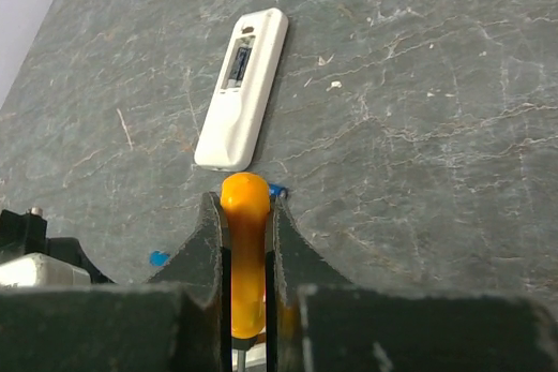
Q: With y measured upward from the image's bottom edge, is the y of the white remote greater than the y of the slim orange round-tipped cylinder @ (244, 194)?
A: yes
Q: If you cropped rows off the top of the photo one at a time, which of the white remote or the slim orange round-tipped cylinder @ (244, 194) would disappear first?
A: the white remote
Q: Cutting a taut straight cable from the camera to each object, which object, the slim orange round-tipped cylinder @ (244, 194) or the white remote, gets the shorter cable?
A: the slim orange round-tipped cylinder
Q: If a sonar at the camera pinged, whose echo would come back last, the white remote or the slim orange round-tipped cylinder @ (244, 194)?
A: the white remote
